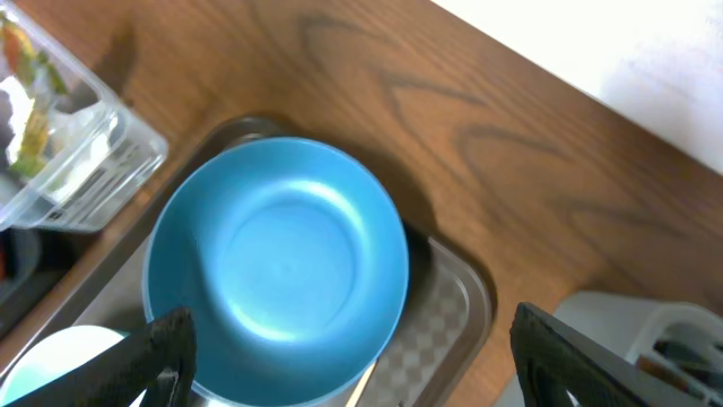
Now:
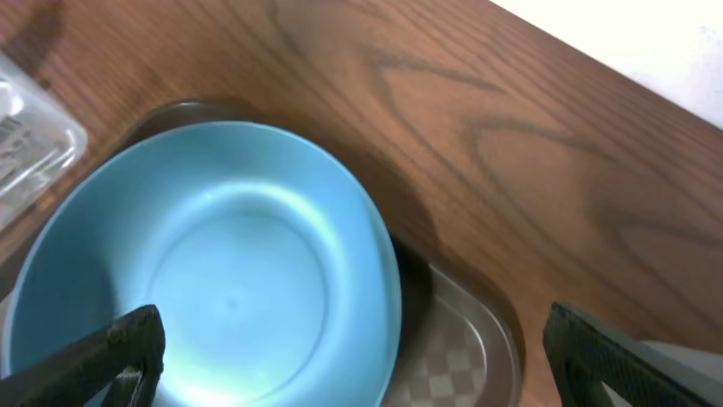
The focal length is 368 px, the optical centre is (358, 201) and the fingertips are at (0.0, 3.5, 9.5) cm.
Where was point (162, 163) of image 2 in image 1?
[234, 170]
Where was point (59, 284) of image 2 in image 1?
[169, 257]
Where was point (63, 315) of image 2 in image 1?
[173, 278]
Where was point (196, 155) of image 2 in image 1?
[258, 163]
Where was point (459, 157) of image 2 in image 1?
[452, 158]
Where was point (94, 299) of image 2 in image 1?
[189, 268]
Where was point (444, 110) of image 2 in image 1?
[441, 120]
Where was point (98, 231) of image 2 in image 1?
[191, 219]
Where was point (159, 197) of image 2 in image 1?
[231, 194]
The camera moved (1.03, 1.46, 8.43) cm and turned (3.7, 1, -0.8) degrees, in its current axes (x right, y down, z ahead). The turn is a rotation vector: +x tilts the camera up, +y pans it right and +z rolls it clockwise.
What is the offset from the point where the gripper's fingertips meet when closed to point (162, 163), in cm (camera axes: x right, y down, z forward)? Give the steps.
In image 1: (234, 170)
Lens distortion: small
Without the rotation = (234, 170) rotated by (-3.7, -1, 0.8) degrees = (228, 192)
Shift in x = 228 - 162 = 66 px
Pixels from centre = 228 - 358 = -130 px
Depth = (focal length · move right - pixels from centre · move ahead) / shift = (368 · 1.03 - (-130) · 8.43) / 66 = (379.04 - (-1095.9)) / 66 = 1474.94 / 66 = 22.3 cm
Right of the camera = (x - centre x) · depth / focal length = (162 - 358) · 22.3 / 368 = -11.9 cm
Down from the camera = (y - centre y) · depth / focal length = (163 - 201) · 22.3 / 368 = -2.3 cm
Offset = (right, down, depth) - fingertips = (-11.9, -2.3, 22.3) - (0.0, 3.5, 9.5) = (-11.9, -5.8, 12.8) cm
Between the fingers? no
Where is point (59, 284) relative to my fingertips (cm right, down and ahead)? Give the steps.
In image 1: (169, 257)
Lens distortion: small
Without the rotation = (169, 257) rotated by (-3.7, -1, 0.8) degrees = (158, 279)
Shift in x = 158 - 59 = 99 px
Pixels from centre = 158 - 358 = -200 px
Depth = (focal length · move right - pixels from centre · move ahead) / shift = (368 · 1.03 - (-200) · 8.43) / 99 = (379.04 - (-1686)) / 99 = 2065.04 / 99 = 20.9 cm
Right of the camera ≈ -17.2 cm
Down from the camera ≈ 4.8 cm
Offset = (right, down, depth) - fingertips = (-17.2, 4.8, 20.9) - (0.0, 3.5, 9.5) = (-17.2, 1.3, 11.4) cm
Between the fingers? no
